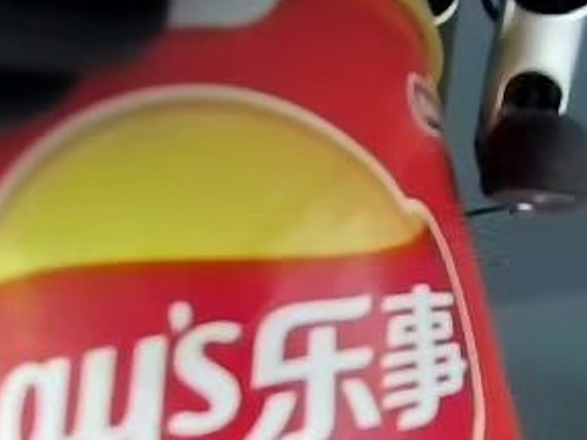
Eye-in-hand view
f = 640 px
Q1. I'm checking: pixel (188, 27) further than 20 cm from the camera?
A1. no

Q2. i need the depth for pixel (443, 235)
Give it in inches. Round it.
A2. 3 in

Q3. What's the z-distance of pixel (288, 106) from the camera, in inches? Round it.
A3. 3 in

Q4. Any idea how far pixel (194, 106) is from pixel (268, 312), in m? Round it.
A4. 0.02 m

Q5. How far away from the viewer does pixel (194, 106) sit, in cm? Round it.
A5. 6 cm

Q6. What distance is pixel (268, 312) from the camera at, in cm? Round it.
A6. 6 cm

